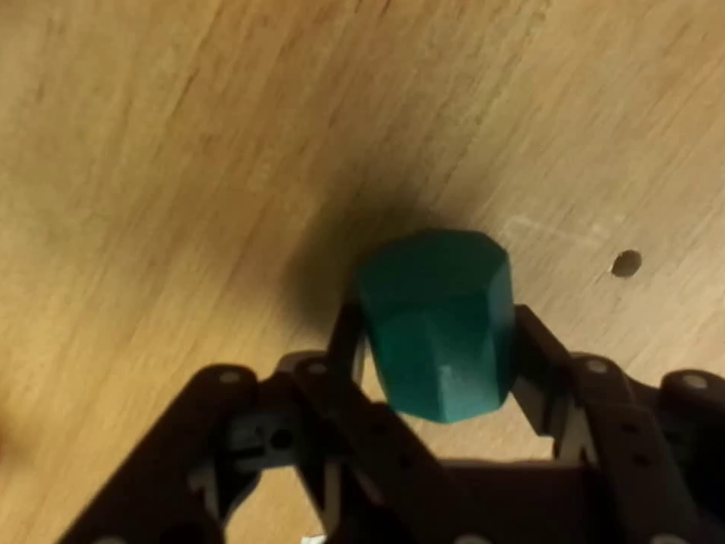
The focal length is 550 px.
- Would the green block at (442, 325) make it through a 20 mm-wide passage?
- no
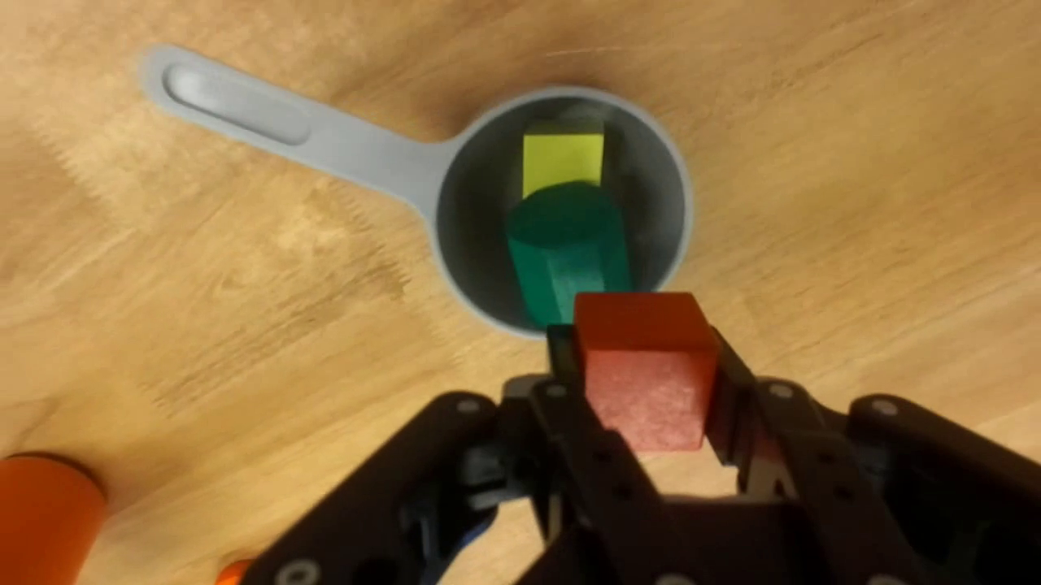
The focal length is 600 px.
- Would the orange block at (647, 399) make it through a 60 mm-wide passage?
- yes
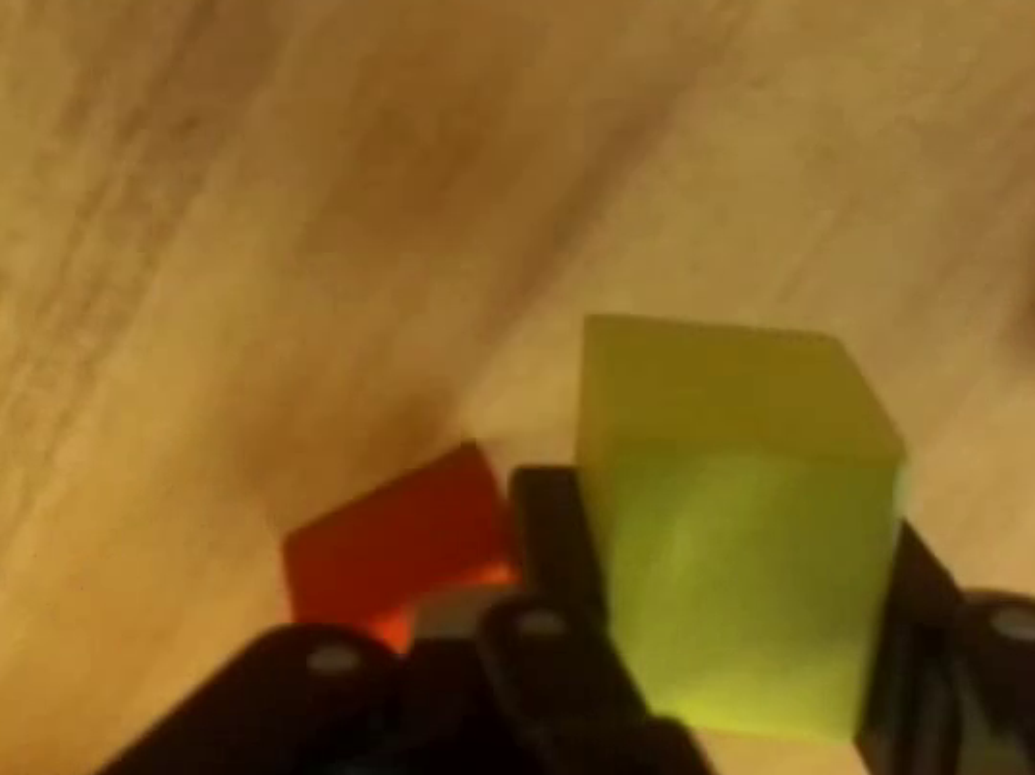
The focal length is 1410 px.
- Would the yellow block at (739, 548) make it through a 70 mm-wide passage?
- yes
